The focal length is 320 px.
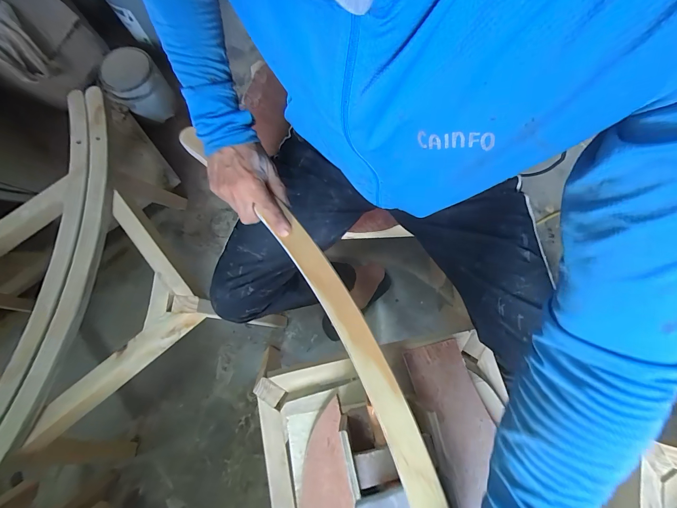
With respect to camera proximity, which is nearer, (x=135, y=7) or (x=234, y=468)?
(x=234, y=468)

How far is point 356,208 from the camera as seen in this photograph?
1.962ft

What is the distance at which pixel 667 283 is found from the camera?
0.175 meters

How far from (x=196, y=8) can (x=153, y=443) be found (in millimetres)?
1025

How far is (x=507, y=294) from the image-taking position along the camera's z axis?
0.482m

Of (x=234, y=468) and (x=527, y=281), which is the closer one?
(x=527, y=281)

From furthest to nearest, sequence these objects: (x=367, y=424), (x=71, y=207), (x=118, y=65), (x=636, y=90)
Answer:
(x=118, y=65)
(x=71, y=207)
(x=367, y=424)
(x=636, y=90)

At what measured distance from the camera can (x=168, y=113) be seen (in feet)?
4.102

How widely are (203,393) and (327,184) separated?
2.494 ft

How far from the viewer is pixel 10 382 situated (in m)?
0.555

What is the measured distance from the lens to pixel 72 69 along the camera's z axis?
105.2 centimetres

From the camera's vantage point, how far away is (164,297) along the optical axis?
24.99 inches

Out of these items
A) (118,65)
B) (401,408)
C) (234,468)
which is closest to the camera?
(401,408)

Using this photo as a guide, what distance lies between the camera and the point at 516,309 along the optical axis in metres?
0.477

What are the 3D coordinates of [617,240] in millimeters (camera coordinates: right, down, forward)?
(159, -8, 182)

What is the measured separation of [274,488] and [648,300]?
58.1cm

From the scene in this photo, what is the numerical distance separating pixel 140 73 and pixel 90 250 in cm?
81.3

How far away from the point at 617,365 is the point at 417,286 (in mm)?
798

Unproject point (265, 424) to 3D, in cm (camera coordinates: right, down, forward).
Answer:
(-12.8, 29.9, 56.0)

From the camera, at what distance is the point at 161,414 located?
2.919 feet

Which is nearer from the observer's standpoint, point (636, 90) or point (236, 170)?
point (636, 90)

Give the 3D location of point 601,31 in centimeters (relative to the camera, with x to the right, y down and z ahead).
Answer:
(11.7, -9.8, 14.1)

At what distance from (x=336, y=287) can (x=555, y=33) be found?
0.320m
